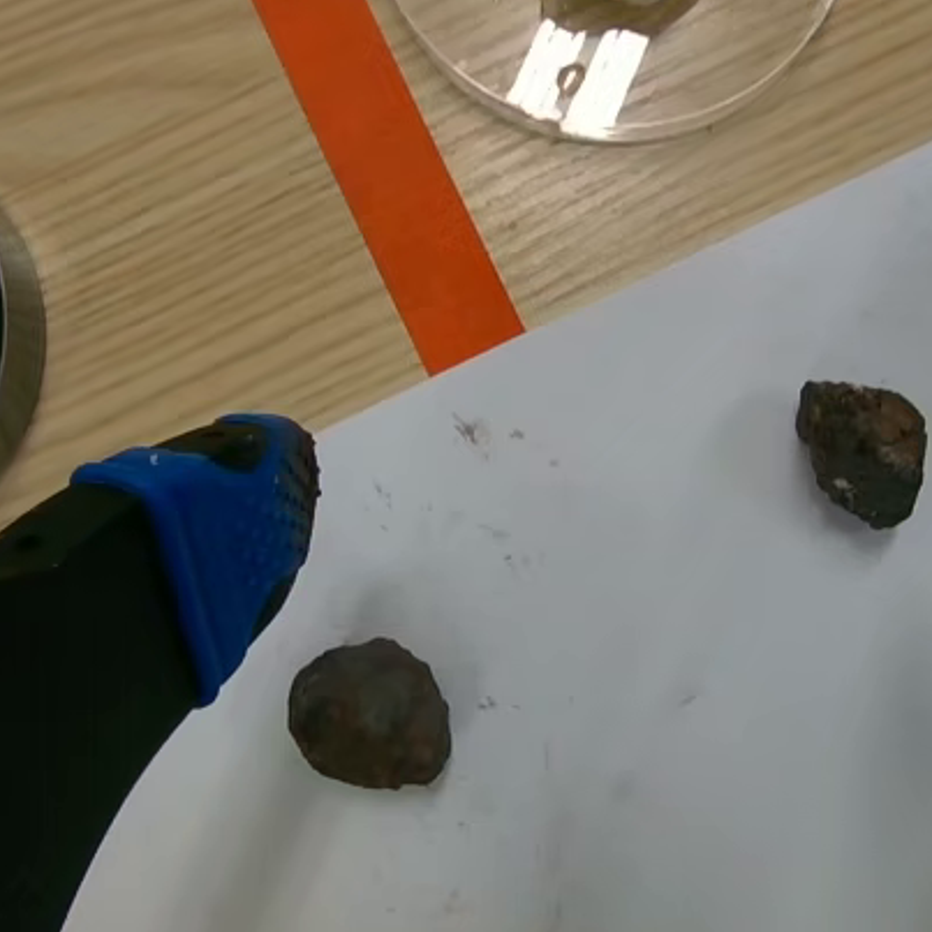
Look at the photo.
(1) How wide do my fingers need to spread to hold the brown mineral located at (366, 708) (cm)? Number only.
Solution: 2.6
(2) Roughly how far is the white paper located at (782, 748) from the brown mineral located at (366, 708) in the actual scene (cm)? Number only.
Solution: 7.6
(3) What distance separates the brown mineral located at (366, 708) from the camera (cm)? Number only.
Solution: 14.7
